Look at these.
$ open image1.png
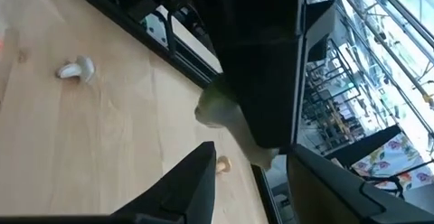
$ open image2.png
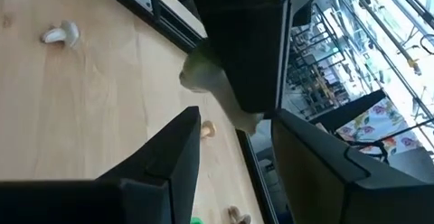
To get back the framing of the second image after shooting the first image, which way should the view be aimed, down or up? Down
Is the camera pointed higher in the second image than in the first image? No
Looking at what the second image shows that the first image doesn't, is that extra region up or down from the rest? Down
